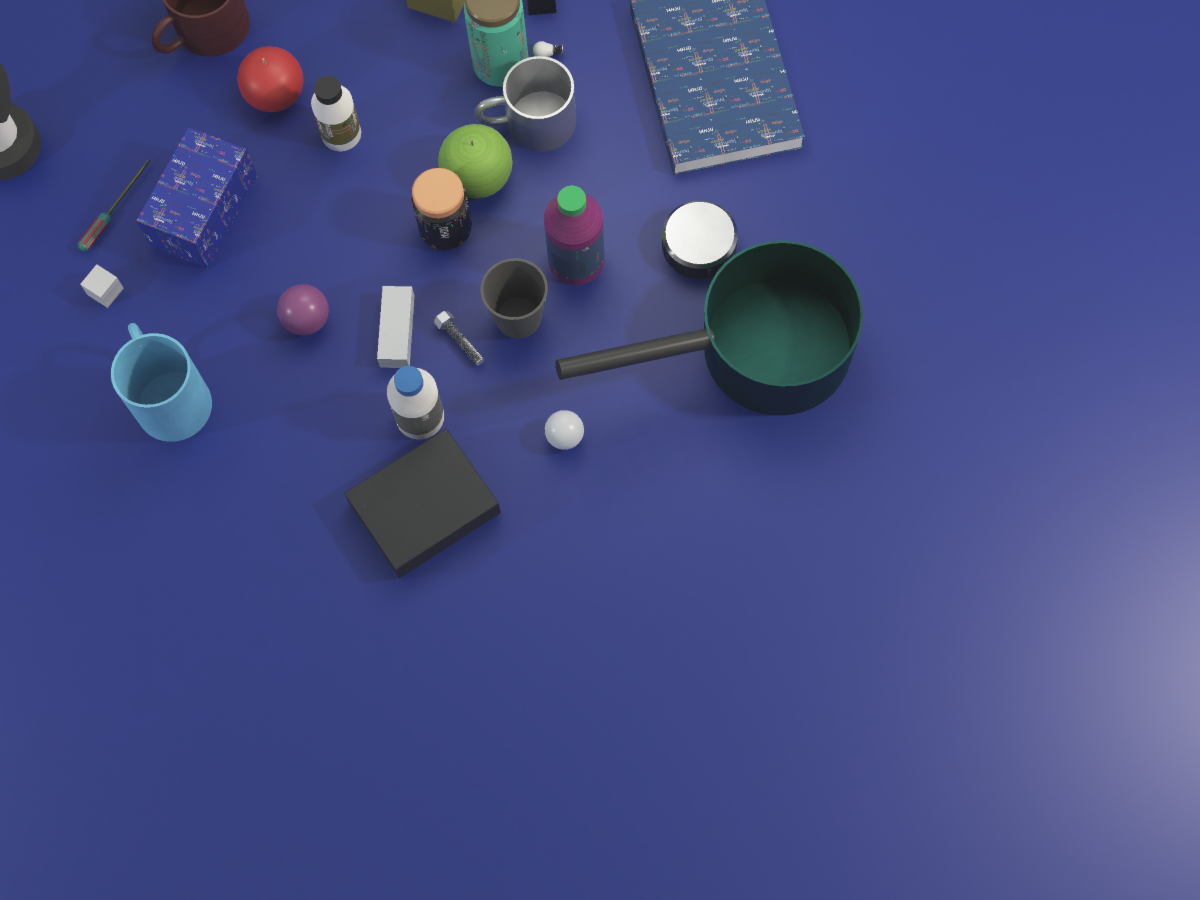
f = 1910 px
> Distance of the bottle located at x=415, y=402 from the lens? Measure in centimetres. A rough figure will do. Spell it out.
two hundred two centimetres
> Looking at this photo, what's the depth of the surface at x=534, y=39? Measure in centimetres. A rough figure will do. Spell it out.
two hundred twenty-seven centimetres
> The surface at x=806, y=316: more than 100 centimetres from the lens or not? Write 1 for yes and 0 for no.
1
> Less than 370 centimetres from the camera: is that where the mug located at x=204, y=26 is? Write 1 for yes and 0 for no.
1
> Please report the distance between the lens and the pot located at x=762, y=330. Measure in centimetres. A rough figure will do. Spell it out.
two hundred thirteen centimetres
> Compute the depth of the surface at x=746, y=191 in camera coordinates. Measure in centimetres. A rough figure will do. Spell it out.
two hundred nineteen centimetres
